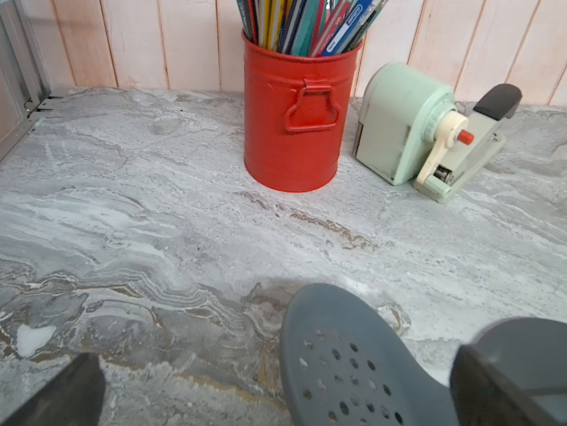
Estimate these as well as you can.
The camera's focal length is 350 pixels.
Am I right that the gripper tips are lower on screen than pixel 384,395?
No.
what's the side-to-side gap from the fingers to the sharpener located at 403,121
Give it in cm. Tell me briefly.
Roughly 10.3 cm right for the sharpener located at 403,121.
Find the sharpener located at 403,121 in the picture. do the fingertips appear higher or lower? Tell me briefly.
In the picture, the fingertips appear lower than the sharpener located at 403,121.
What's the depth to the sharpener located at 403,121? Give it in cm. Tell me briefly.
Maybe 28.4 cm.
